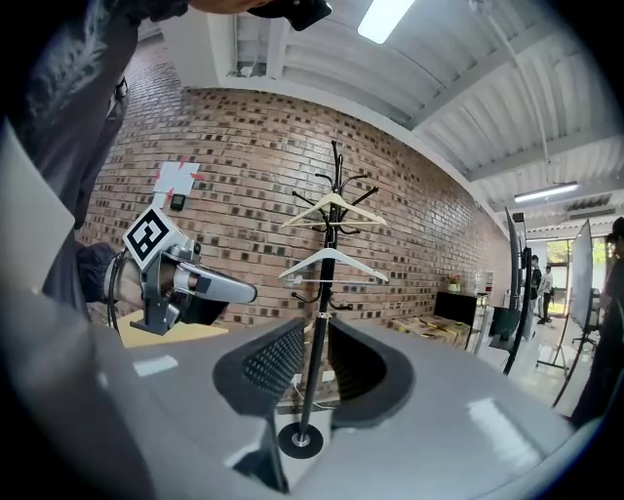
**Question:** So how far away from us is the spot at pixel (314,232) in this picture (millimetres)? Format: JSON
**Answer:** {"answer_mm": 882}

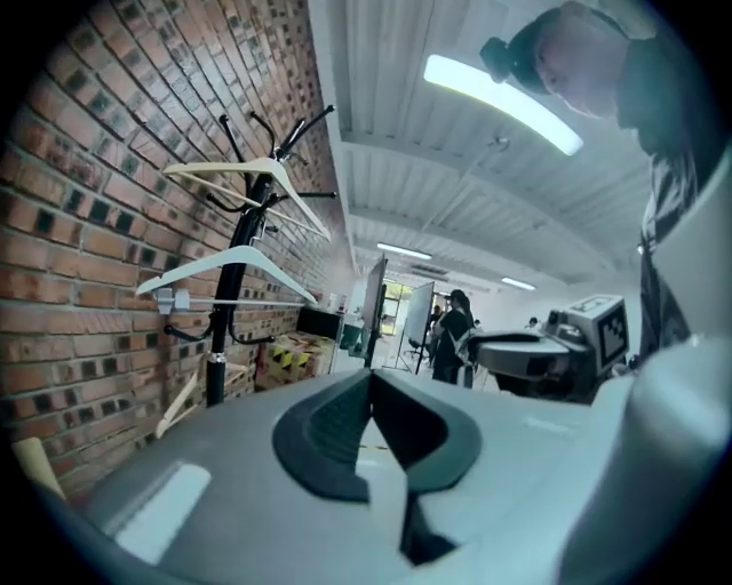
**Question:** So how far away from us is the spot at pixel (456,194) in this picture (millimetres)? Format: JSON
**Answer:** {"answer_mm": 2032}

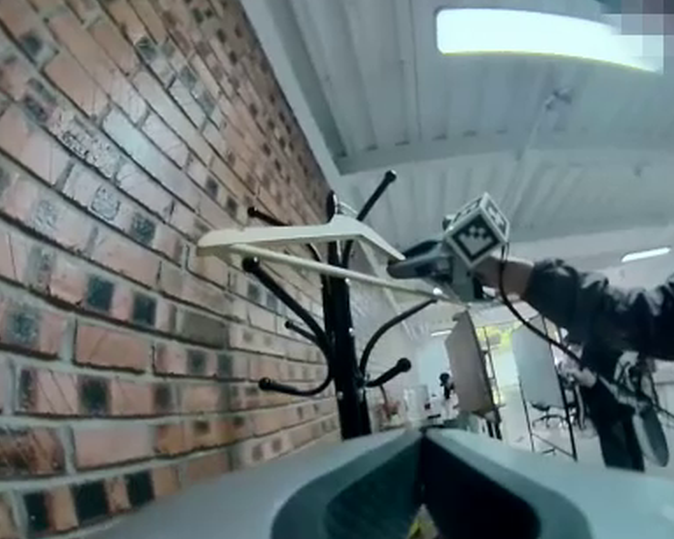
**Question:** So how far away from us is the spot at pixel (236,408) in this picture (millimetres)? Format: JSON
**Answer:** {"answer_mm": 496}

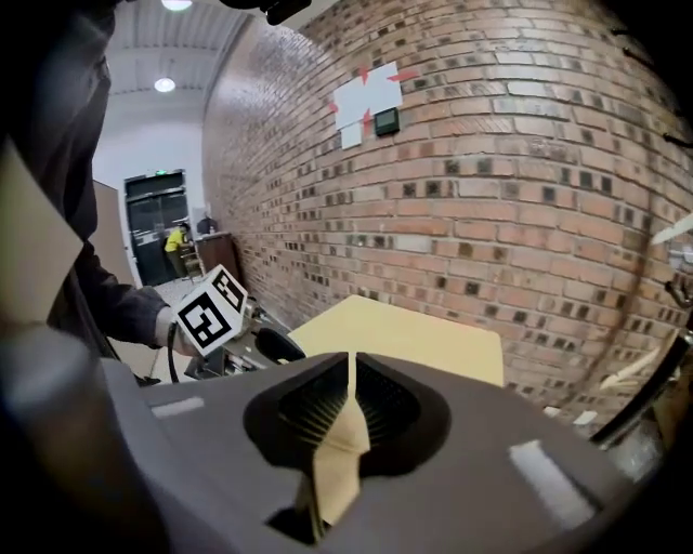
**Question:** So how far away from us is the spot at pixel (230,186) in this picture (millimetres)? Format: JSON
**Answer:** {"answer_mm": 1583}

